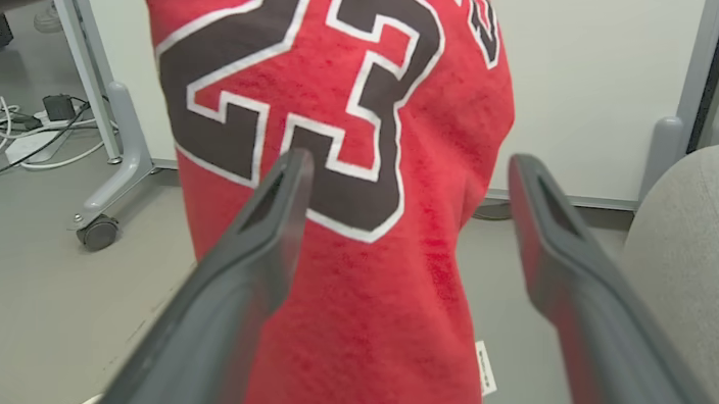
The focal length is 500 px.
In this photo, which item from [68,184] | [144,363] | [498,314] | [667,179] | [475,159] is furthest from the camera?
[68,184]

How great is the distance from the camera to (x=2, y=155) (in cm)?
125.6

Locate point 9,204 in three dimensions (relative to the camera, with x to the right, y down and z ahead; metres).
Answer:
(-0.713, 0.002, 1.088)

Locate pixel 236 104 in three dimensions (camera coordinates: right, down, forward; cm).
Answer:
(-3.1, -2.5, 12.9)

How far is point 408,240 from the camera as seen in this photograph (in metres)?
0.136

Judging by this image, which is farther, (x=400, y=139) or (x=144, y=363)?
(x=400, y=139)

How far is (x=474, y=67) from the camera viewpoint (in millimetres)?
152

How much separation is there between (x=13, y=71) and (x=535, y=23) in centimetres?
174.1

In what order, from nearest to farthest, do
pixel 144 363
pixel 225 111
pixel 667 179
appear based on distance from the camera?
pixel 144 363
pixel 225 111
pixel 667 179

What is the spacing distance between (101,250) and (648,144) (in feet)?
3.110

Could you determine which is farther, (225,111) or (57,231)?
(57,231)

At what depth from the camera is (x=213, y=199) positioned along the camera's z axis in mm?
139

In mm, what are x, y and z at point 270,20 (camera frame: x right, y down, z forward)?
(-23, -46, 126)

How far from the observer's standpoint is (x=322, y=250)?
0.134 m

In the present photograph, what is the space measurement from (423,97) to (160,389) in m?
0.106

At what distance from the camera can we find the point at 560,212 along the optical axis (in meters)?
0.082

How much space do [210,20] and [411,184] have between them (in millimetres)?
68

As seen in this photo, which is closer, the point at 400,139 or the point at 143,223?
the point at 400,139

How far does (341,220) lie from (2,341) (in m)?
0.867

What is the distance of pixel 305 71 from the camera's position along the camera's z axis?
0.414ft

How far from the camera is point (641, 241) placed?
0.484 m

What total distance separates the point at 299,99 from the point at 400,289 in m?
0.056

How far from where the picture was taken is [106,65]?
3.053ft
